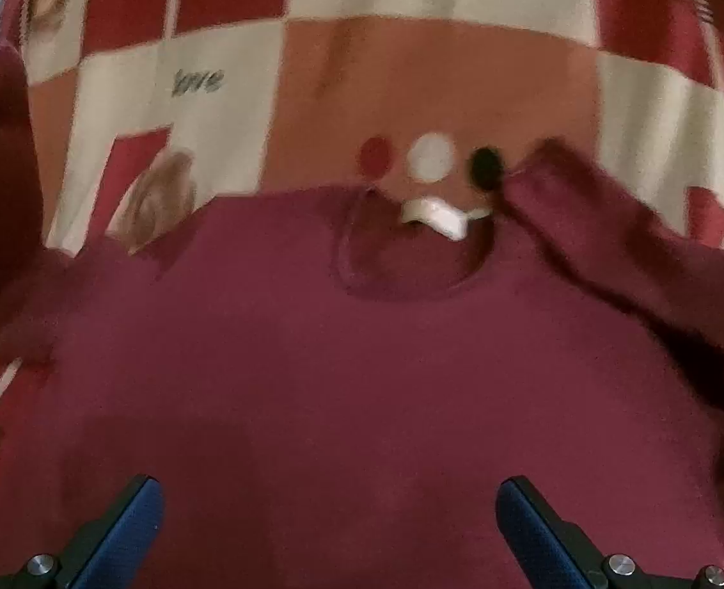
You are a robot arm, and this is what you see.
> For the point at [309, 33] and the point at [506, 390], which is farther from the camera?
The point at [309, 33] is the more distant one.
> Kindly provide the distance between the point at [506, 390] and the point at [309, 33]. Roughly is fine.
I'd say 11 in.
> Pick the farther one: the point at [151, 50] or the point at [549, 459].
I think the point at [151, 50].
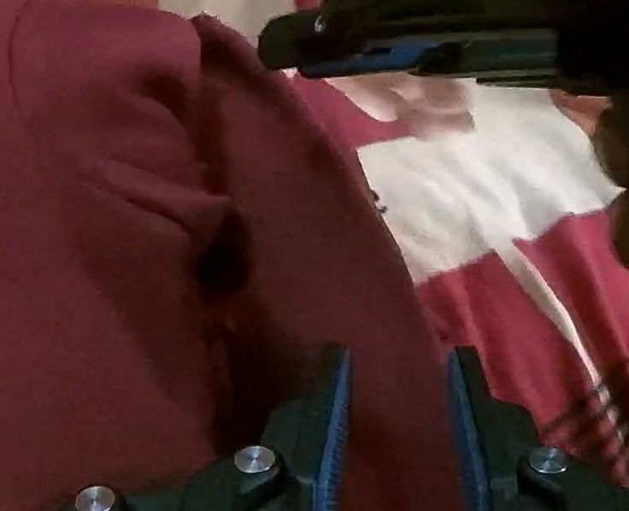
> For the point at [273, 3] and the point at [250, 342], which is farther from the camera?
The point at [273, 3] is the more distant one.
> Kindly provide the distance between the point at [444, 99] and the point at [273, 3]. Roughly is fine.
I'd say 5 in.
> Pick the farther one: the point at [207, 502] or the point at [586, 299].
I think the point at [586, 299].
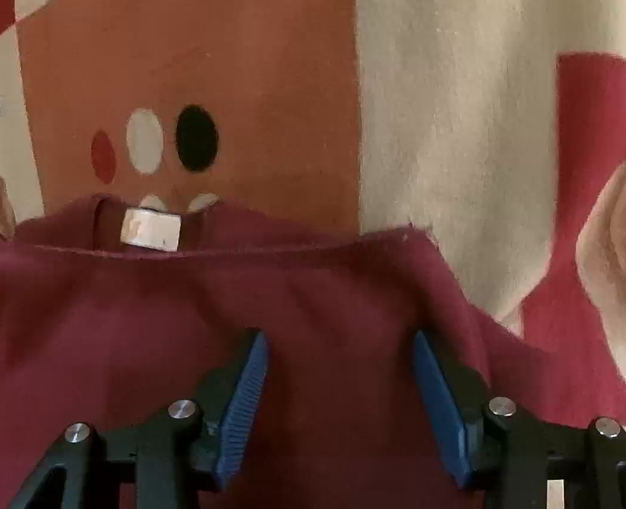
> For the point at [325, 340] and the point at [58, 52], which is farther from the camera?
The point at [58, 52] is the more distant one.
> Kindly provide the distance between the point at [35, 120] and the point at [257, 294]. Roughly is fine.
I'd say 9 in.
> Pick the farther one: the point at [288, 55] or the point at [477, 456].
I think the point at [288, 55].
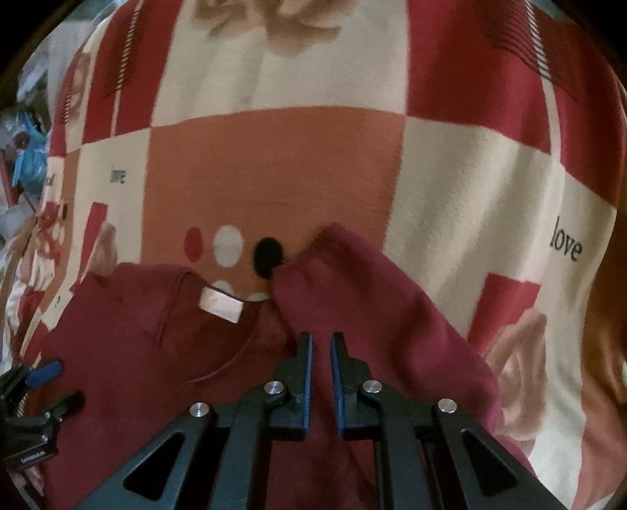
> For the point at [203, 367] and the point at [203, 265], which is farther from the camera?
The point at [203, 265] is the more distant one.
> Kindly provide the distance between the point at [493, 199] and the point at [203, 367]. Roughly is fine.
I'd say 10 in.
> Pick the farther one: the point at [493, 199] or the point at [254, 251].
I think the point at [254, 251].
